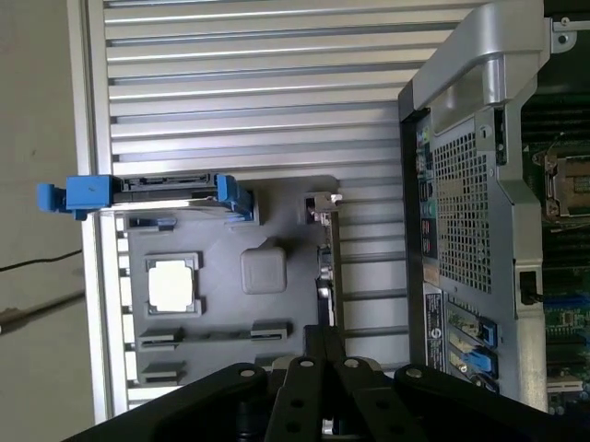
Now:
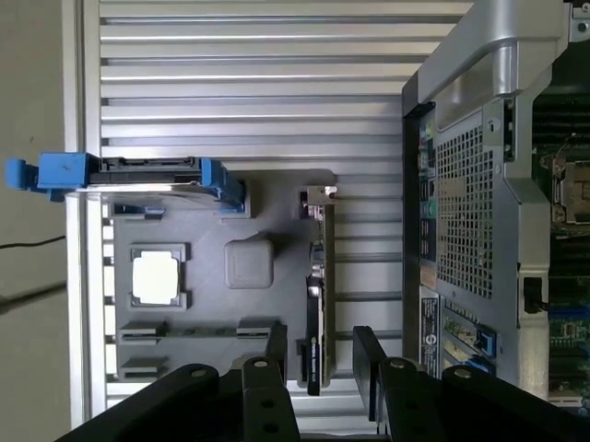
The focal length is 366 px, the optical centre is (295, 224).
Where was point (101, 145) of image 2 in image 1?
[112, 162]
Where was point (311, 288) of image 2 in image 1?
[320, 290]
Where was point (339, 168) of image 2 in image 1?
[341, 174]
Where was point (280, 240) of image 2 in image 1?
[290, 246]
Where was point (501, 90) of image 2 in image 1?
[491, 100]
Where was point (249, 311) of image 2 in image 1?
[261, 314]
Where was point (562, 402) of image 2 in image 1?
[564, 387]
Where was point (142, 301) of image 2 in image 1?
[159, 309]
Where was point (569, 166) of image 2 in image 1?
[560, 162]
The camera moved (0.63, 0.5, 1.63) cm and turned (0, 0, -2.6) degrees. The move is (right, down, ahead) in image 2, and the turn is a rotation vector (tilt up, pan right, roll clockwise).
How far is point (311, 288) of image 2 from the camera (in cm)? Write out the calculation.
Same point in image 1: (320, 290)
Lens distortion: small
With the camera's turn undone = (320, 290) rotated by (0, 0, 2.6) degrees = (317, 291)
Parallax in x = 317 - 311 = 6 px, too small to triangulate
Estimated depth ≈ 28.9 cm
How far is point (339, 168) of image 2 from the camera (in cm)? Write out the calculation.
Same point in image 1: (341, 174)
Lens distortion: small
With the camera's turn undone = (341, 174) rotated by (0, 0, 2.6) degrees = (343, 176)
Parallax in y = 176 - 168 = 8 px, too small to triangulate
Estimated depth ≈ 36.3 cm
